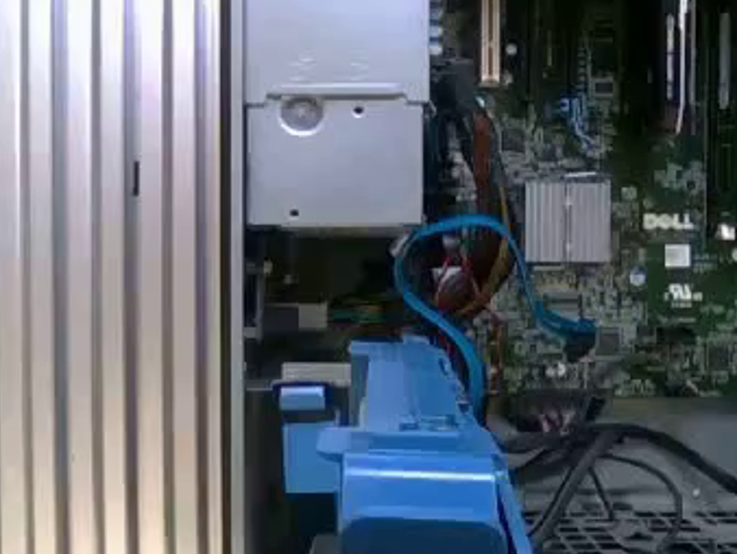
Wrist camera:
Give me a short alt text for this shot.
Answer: Inside of an opened Dell desktop computer
What's the straight distance from the green motherboard at (x=727, y=162) over to point (x=1, y=70)?
Answer: 38.3cm.
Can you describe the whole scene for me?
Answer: It's a view into an open computer case, with a green circuit board on the right and a silver metal box at the upper centre. A blue plastic bracket sits at the bottom centre with a flat blue cable looping above it. A ridged silver surface fills the left side, and black cables run across the lower right.
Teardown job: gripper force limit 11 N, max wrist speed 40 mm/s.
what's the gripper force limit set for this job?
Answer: 11 N
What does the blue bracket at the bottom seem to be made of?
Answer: It looks like moulded plastic.
From where this photo was taken, how far away is point (x=557, y=158)?
Answer: 45.3cm.
Tell me the distance from the camera to the point at (x=421, y=498).
Answer: 11.0cm.
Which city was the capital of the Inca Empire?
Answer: Cusco
